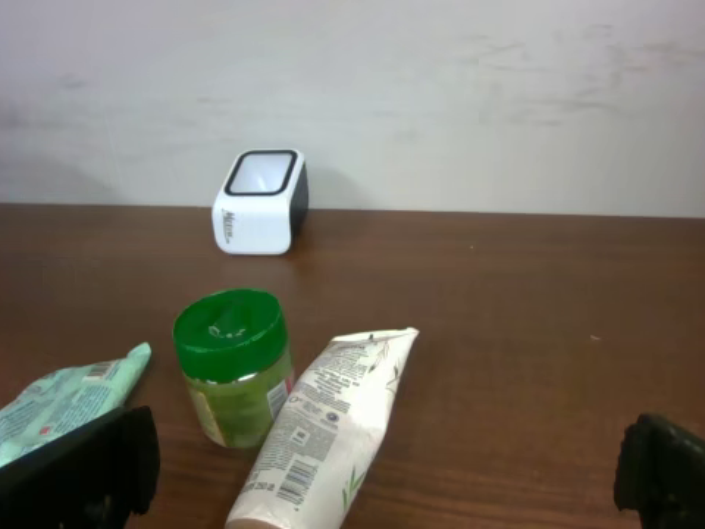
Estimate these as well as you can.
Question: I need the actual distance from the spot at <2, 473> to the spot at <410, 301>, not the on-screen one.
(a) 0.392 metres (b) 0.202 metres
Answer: a

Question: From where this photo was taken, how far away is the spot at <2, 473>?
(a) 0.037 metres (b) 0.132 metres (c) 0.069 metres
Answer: c

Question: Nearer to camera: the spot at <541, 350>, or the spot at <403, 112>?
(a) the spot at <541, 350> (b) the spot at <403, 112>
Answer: a

